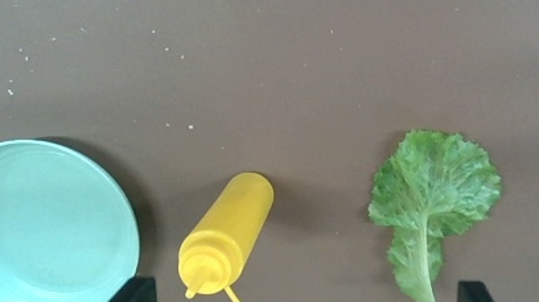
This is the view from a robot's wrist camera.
### If a cloth were dragged sideways across the view toward the right, which would be the final one it met, the yellow squeeze bottle at pixel <231, 230> or the green lettuce leaf at pixel <435, 198>?
the green lettuce leaf

### If the green lettuce leaf at pixel <435, 198> switched sides relative to the gripper, would it end up on the camera's right?
no

